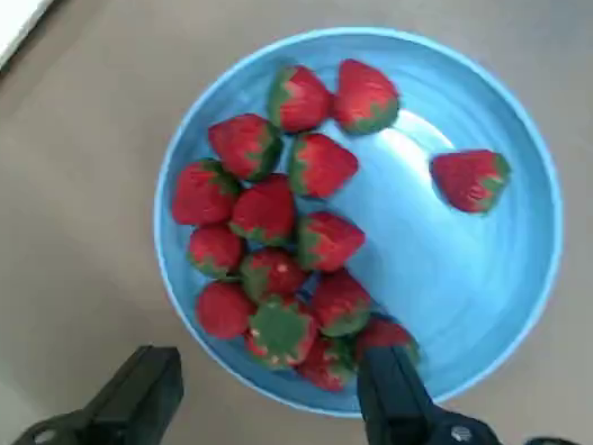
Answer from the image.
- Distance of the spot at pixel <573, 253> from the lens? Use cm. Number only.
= 22.5
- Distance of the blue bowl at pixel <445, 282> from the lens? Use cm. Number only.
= 23.2
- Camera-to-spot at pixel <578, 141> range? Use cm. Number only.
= 21.2
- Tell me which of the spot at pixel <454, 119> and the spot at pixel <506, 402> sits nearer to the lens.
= spot at pixel <454, 119>
